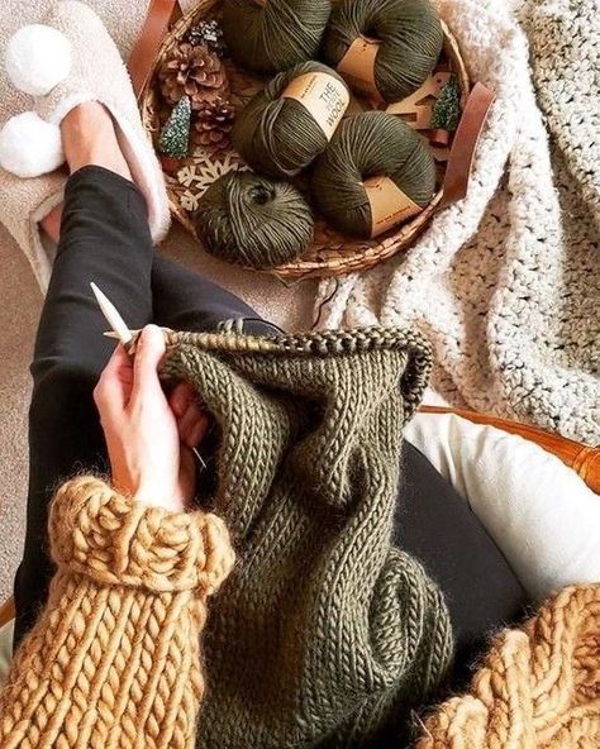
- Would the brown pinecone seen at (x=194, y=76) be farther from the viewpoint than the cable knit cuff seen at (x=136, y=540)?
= yes
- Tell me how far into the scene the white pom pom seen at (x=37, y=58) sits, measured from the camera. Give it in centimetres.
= 132
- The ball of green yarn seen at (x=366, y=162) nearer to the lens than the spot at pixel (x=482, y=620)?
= no
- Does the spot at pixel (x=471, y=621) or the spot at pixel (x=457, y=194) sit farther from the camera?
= spot at pixel (x=457, y=194)
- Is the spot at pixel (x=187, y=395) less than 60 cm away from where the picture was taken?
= no
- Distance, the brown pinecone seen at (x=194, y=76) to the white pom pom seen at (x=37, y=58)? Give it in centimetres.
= 16
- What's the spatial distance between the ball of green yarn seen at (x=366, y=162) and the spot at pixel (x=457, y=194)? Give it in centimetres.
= 9
